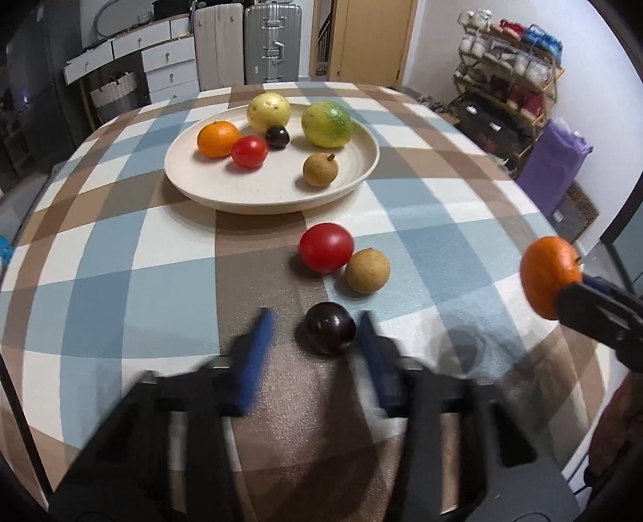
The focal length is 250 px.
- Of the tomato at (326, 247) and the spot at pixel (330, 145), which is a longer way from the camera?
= spot at pixel (330, 145)
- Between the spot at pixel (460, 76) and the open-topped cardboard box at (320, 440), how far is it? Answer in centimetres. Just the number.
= Not in this picture.
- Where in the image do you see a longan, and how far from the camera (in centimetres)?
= (367, 270), 13.0 cm
